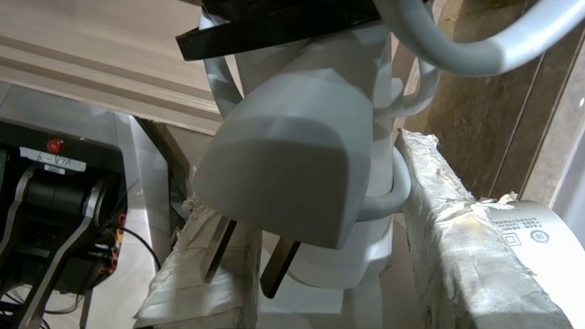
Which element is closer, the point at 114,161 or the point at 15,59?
the point at 15,59

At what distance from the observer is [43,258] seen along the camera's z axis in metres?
0.901

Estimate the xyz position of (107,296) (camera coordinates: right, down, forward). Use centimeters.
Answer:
(-40.8, 29.0, 87.2)

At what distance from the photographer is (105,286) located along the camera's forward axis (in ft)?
2.849

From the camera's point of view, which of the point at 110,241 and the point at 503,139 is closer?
the point at 503,139

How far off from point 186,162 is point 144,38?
32.5cm

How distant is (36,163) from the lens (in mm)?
813

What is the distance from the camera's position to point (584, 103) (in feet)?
1.540

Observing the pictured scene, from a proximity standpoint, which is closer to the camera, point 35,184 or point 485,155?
point 485,155

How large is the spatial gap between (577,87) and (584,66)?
0.025 m

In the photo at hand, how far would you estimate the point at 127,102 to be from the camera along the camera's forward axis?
1.915ft

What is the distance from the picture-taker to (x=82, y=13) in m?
0.702

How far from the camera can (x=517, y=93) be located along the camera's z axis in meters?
0.553

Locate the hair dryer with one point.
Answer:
(296, 171)

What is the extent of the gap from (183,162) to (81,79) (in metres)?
0.339

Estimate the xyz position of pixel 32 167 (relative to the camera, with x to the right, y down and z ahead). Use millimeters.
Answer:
(-543, 6, 826)

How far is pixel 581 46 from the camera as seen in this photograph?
1.505ft
